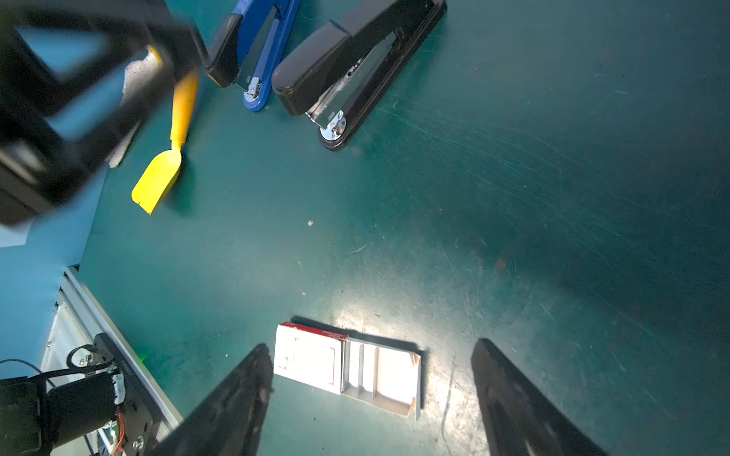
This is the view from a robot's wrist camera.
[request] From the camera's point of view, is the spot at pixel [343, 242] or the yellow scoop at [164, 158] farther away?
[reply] The yellow scoop at [164, 158].
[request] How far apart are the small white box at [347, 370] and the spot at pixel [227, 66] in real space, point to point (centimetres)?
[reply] ~28.9cm.
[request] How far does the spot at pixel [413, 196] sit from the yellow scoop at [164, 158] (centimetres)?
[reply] ~36.9cm.
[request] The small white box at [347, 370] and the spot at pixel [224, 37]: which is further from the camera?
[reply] The spot at pixel [224, 37].
